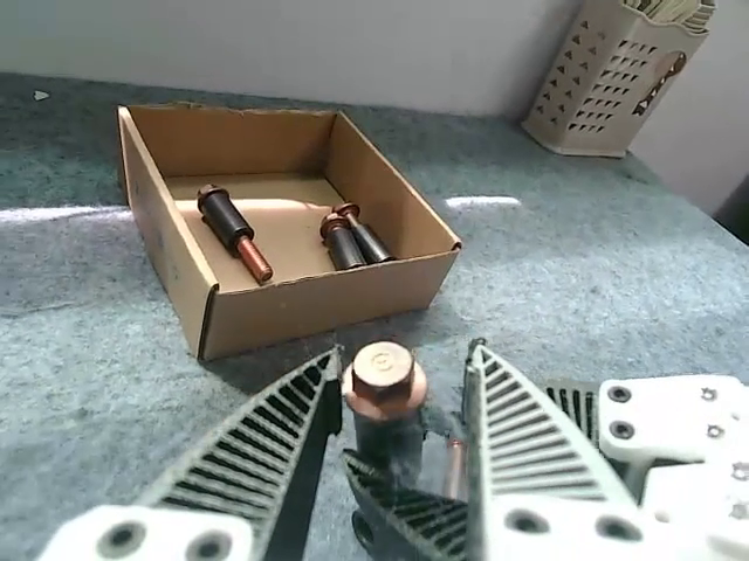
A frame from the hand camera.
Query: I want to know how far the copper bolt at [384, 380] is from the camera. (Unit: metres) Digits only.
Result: 0.120
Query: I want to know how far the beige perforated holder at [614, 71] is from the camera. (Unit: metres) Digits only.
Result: 0.565
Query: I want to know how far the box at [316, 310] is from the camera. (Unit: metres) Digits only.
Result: 0.271
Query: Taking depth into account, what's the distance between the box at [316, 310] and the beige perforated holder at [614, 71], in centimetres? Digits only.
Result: 47.4
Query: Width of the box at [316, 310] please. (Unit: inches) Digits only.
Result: 6.3
